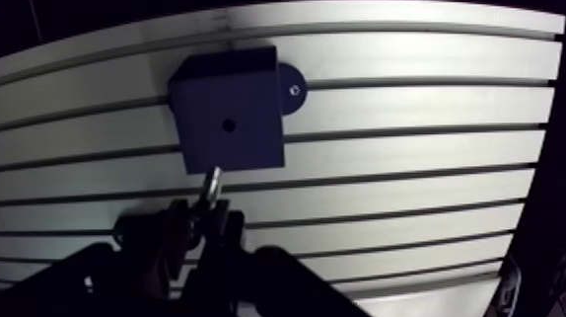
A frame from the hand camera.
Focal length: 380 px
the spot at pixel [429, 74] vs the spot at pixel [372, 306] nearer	the spot at pixel [429, 74]
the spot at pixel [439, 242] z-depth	424 millimetres
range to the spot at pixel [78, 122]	329 millimetres
